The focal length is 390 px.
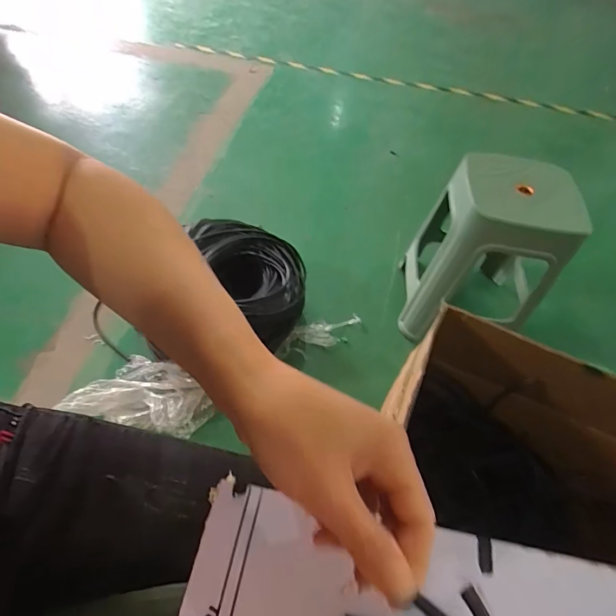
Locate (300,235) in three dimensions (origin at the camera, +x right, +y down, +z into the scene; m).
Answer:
(-0.032, -0.299, 1.598)

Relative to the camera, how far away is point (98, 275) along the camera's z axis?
25.6cm

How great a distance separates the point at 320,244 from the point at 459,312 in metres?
0.83

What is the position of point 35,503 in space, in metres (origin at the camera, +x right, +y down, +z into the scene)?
(-0.254, 0.183, 0.363)

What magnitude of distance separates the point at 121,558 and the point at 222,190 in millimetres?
1448

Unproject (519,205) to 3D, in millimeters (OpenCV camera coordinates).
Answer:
(463, -224, 852)

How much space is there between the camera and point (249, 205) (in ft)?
5.40

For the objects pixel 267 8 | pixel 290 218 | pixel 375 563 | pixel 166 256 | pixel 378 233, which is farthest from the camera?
pixel 267 8

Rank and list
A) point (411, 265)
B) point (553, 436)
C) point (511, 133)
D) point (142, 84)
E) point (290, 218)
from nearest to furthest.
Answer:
point (553, 436) < point (411, 265) < point (290, 218) < point (511, 133) < point (142, 84)

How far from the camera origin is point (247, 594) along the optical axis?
23.8cm

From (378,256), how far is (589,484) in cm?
88.6

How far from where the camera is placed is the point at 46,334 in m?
1.17

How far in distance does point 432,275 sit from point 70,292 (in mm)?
1049

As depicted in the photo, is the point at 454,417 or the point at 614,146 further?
the point at 614,146

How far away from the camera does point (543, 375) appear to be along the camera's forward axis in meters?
0.69

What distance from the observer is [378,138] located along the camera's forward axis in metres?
1.66

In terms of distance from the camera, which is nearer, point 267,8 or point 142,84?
point 142,84

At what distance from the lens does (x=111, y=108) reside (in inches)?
69.86

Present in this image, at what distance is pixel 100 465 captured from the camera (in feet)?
1.30

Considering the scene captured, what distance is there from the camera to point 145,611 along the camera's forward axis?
505mm

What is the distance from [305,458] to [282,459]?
0.01 meters

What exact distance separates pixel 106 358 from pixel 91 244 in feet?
3.26

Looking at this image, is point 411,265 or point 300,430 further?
point 411,265
